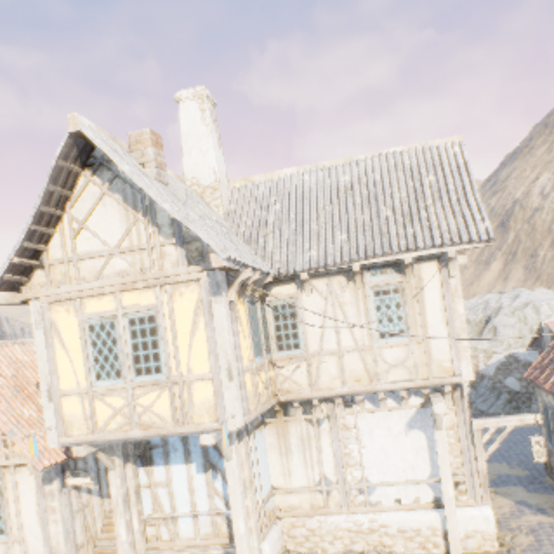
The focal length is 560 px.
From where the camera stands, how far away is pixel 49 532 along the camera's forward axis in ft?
42.9

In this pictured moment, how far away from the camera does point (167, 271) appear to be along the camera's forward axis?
34.9 ft

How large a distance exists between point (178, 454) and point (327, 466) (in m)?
3.69

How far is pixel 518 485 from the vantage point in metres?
16.5

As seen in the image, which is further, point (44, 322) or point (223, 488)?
point (223, 488)

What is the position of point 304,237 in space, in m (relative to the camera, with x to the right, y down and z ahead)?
(0.68, -0.92, 13.65)

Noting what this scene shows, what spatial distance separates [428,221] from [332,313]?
3059 mm

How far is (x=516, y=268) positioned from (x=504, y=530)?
5808cm

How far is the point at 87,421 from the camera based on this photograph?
1090 cm

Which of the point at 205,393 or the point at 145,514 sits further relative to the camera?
the point at 145,514

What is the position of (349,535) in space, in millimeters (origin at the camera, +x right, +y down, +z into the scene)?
(1775, 6326, 13029)

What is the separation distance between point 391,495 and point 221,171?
375 inches

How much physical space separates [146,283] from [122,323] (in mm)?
934

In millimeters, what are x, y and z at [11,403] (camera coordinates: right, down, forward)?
(-6408, 3101, 13246)

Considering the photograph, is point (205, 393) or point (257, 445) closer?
point (205, 393)

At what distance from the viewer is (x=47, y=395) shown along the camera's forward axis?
36.6ft

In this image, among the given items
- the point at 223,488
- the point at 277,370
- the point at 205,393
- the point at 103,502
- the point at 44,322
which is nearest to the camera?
the point at 205,393

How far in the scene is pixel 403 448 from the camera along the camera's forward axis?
13095 mm

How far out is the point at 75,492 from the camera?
13710 millimetres

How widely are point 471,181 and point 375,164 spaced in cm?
256

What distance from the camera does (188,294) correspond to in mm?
10629

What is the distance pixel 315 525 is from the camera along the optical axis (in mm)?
13222

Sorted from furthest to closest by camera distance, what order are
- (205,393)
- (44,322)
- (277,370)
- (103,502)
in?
(103,502), (277,370), (44,322), (205,393)
